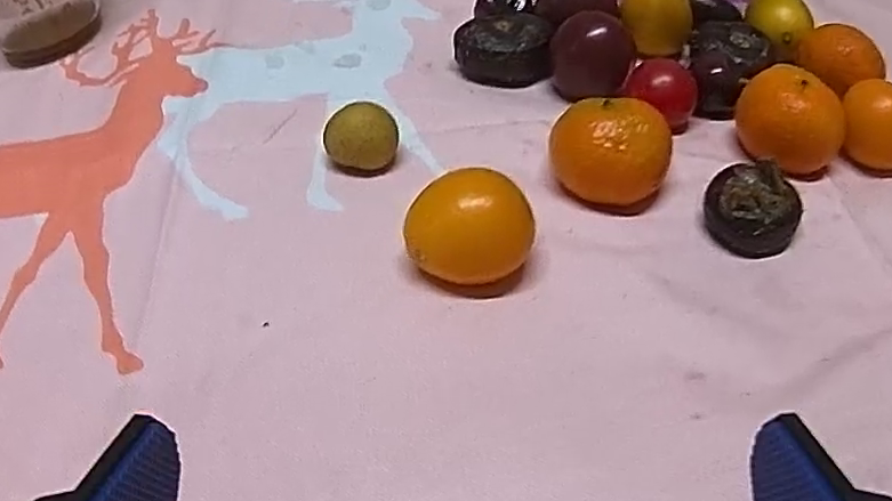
[request] Which has the narrower real-world width, the small yellowish round fruit near (x=359, y=136) or the lone orange near (x=471, y=231)?
[reply] The small yellowish round fruit.
[request] In relation to the lone orange near (x=471, y=231), is the dark mangosteen near (x=754, y=205) right or left in the image?
[reply] Right.
[request] What horizontal direction, left or right, takes the small yellowish round fruit near (x=359, y=136) to the dark mangosteen near (x=754, y=205) in this picture?
[reply] Right.
[request] can you tell me if the small yellowish round fruit near (x=359, y=136) is down or up from the lone orange near (x=471, y=231) in the picture?
[reply] Up.
